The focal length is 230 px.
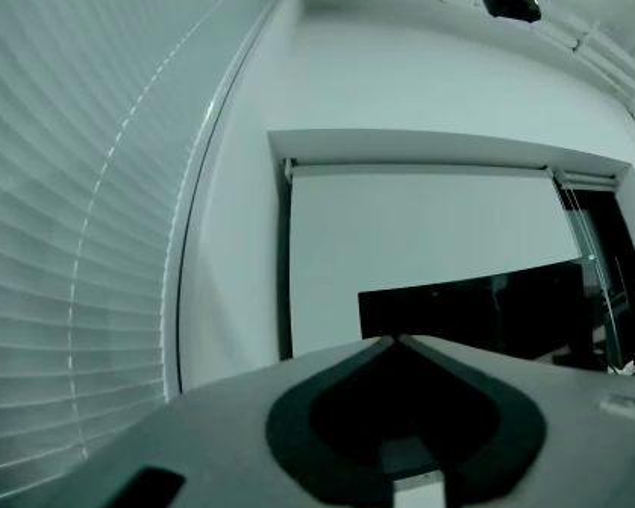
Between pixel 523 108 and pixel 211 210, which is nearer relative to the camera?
pixel 211 210

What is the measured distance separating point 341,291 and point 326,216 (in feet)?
0.850

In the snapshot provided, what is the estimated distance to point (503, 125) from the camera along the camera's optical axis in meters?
0.643

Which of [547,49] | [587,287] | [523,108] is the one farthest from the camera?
[547,49]

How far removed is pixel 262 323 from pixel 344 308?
0.785 ft

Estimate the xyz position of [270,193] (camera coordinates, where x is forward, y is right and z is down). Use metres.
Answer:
(0.784, -0.164, -0.203)

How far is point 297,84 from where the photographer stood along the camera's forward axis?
0.788m

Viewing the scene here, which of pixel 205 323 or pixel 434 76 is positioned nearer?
pixel 205 323

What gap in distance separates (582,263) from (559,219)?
0.600 meters

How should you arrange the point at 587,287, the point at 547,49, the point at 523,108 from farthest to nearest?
the point at 547,49
the point at 523,108
the point at 587,287

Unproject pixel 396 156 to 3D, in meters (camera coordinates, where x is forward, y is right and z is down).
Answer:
(0.793, 0.290, -0.376)

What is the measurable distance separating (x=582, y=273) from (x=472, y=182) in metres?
0.565

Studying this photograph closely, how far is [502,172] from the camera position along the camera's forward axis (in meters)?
0.741

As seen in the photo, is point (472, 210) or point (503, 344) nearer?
point (503, 344)

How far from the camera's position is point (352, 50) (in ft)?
2.783

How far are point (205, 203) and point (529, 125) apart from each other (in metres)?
1.248

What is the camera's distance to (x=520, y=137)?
0.619m

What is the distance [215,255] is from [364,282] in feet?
1.429

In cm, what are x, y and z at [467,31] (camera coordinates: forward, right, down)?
(92.1, 93.1, -157.4)

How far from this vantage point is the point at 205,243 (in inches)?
16.03

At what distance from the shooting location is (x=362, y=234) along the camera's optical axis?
0.746 meters

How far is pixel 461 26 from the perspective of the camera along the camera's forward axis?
967 mm

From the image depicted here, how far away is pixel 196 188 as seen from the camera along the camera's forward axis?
39.3cm
